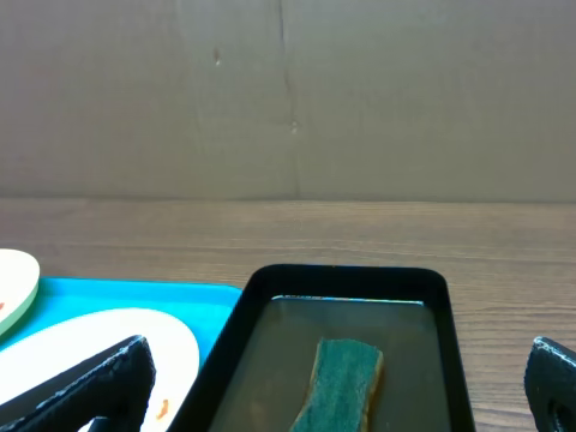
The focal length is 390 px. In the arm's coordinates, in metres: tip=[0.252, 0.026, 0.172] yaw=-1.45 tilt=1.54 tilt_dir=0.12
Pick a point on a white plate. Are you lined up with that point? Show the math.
White plate: pixel (51, 352)
Going straight down, the gripper lands: below the image
Offset right in the image ≈ -0.259 m
Offset up in the image ≈ 0.178 m
Image right, in the arm's axes = (cos(yaw), sin(yaw)) = (cos(-1.45), sin(-1.45)) = (0.121, -0.993)
Image up, in the arm's axes = (-sin(yaw), cos(yaw)) = (0.993, 0.121)
Move = offset right * image right + offset up * image up = -0.259 * (0.121, -0.993) + 0.178 * (0.993, 0.121) = (0.145, 0.279) m
Goal = tip + move = (0.252, 0.026) + (0.145, 0.279) = (0.397, 0.305) m
Distance to move = sqrt(0.145^2 + 0.279^2) = 0.314 m
Lined up (within 0.02 m)? 0.314 >= 0.02, so no
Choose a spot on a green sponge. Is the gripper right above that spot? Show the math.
Green sponge: pixel (349, 360)
Going straight down, the gripper lands: below the image
Offset right in the image ≈ 0.002 m
Offset up in the image ≈ 0.147 m
Image right, in the arm's axes = (cos(yaw), sin(yaw)) = (cos(-1.45), sin(-1.45)) = (0.121, -0.993)
Image up, in the arm's axes = (-sin(yaw), cos(yaw)) = (0.993, 0.121)
Move = offset right * image right + offset up * image up = 0.002 * (0.121, -0.993) + 0.147 * (0.993, 0.121) = (0.146, 0.016) m
Goal = tip + move = (0.252, 0.026) + (0.146, 0.016) = (0.398, 0.042) m
Distance to move = sqrt(0.146^2 + 0.016^2) = 0.147 m
Lined up (within 0.02 m)? 0.147 >= 0.02, so no
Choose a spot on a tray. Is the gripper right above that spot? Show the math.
Tray: pixel (382, 306)
Going straight down, the gripper lands: below the image
Offset right in the image ≈ 0.035 m
Offset up in the image ≈ 0.239 m
Image right, in the arm's axes = (cos(yaw), sin(yaw)) = (cos(-1.45), sin(-1.45)) = (0.121, -0.993)
Image up, in the arm's axes = (-sin(yaw), cos(yaw)) = (0.993, 0.121)
Move = offset right * image right + offset up * image up = 0.035 * (0.121, -0.993) + 0.239 * (0.993, 0.121) = (0.242, -0.006) m
Goal = tip + move = (0.252, 0.026) + (0.242, -0.006) = (0.494, 0.020) m
Distance to move = sqrt(0.242^2 + (-0.006)^2) = 0.242 m
Lined up (within 0.02 m)? 0.242 >= 0.02, so no
